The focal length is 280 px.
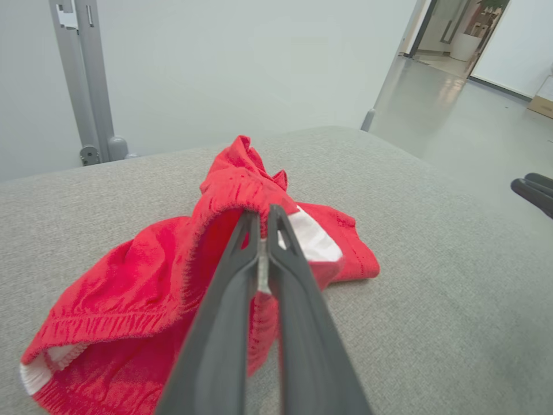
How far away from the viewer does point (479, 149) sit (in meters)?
2.16

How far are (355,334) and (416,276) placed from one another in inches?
4.29

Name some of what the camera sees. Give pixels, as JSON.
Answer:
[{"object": "floor", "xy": [450, 115]}]

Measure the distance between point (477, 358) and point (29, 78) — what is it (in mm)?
726

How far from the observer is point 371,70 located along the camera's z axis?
100.0 cm

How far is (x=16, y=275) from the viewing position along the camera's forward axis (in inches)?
7.87

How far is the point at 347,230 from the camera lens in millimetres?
290

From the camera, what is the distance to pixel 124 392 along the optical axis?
159 millimetres

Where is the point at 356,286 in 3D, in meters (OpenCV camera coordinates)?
(0.074, 0.072, 0.267)

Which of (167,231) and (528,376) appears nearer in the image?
(167,231)

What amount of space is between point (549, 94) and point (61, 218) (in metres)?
4.20

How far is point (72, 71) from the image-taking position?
47.9 centimetres

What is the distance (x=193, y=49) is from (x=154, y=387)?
64.2 cm

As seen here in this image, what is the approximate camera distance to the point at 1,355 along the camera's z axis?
6.29 inches

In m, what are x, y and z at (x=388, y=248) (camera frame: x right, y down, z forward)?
(0.122, 0.045, 0.318)

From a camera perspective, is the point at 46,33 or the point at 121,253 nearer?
the point at 121,253

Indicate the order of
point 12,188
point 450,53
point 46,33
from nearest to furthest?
point 12,188 < point 46,33 < point 450,53

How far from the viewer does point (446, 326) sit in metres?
0.26
